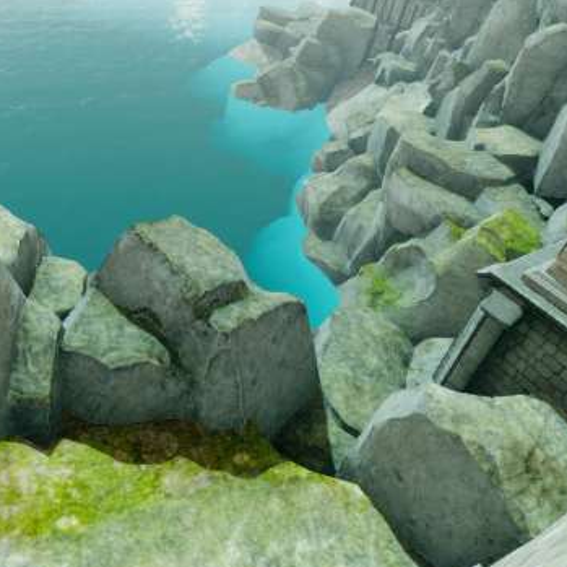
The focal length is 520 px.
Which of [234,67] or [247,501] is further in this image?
[234,67]

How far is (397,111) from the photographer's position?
38083mm

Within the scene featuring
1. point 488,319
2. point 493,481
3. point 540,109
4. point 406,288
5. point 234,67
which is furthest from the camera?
point 234,67

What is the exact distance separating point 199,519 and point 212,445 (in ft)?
7.34

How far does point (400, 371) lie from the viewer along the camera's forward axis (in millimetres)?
21840

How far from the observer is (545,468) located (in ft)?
47.6

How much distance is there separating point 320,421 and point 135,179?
148 ft

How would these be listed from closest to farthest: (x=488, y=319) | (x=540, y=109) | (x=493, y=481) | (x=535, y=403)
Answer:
(x=493, y=481)
(x=535, y=403)
(x=488, y=319)
(x=540, y=109)

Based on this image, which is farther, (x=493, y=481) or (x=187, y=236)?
(x=187, y=236)

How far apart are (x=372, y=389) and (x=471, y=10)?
30680 mm

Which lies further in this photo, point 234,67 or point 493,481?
point 234,67

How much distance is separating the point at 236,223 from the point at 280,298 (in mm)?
31641

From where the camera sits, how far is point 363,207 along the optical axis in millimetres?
30059

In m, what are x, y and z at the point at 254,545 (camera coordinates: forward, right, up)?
(14.06, -0.89, -6.29)

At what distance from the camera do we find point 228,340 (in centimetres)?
1568

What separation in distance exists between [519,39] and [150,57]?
50357 millimetres

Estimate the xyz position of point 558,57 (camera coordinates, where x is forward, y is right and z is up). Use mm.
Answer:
(25935, 12793, 10900)

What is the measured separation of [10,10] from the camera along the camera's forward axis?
2576 inches

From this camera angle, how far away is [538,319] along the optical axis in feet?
51.9

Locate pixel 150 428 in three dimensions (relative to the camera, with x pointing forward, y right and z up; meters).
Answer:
(15.60, -4.00, -4.14)

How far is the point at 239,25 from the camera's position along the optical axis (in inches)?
2692

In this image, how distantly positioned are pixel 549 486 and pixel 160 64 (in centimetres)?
6454

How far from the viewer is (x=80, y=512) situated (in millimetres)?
12555
